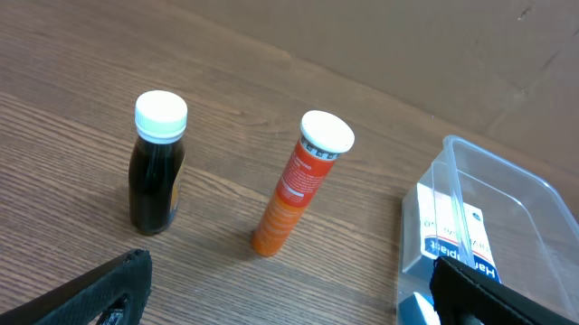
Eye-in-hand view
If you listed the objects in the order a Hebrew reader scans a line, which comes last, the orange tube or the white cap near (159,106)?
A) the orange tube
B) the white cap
B) the white cap
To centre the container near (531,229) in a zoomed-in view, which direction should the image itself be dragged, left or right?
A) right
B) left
B) left
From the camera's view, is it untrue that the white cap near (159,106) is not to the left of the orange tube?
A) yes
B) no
A) yes
